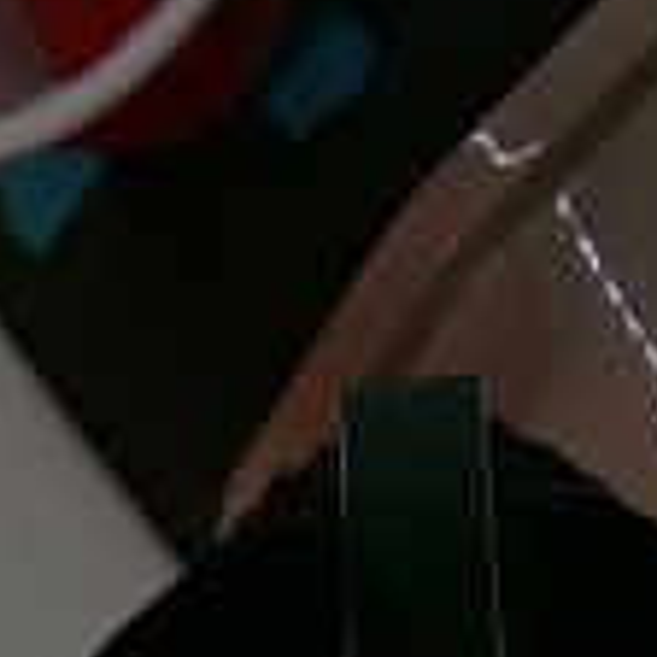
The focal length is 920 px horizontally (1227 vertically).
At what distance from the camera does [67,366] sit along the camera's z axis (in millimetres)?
211

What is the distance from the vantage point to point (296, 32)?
20.7 cm

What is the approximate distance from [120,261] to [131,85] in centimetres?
11.0

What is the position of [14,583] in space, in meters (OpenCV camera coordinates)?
(-0.072, 0.044, 0.211)

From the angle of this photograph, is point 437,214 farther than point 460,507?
Yes

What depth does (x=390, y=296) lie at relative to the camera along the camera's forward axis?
19.5cm

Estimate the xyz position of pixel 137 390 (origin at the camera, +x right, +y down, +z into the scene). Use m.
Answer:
(-0.043, 0.011, 0.209)

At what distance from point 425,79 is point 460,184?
0.072ft

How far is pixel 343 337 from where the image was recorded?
19.6 cm

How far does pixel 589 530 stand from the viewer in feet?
0.34

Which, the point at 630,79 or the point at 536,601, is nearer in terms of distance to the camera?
the point at 536,601

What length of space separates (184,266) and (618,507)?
12.3 cm

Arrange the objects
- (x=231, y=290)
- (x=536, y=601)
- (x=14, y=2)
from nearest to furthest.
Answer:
(x=536, y=601), (x=14, y=2), (x=231, y=290)

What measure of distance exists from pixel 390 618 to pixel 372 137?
0.11 m

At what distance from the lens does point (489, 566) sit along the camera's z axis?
0.383ft

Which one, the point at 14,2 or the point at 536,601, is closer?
the point at 536,601

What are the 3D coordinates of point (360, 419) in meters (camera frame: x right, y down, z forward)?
(0.004, 0.009, 0.121)

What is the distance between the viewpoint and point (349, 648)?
0.12m

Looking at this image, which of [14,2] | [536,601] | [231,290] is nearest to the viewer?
[536,601]

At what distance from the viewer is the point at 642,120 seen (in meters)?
0.20

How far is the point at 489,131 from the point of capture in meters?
0.19

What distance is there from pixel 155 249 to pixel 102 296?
0.048 feet

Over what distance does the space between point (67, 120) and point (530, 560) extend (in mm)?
66
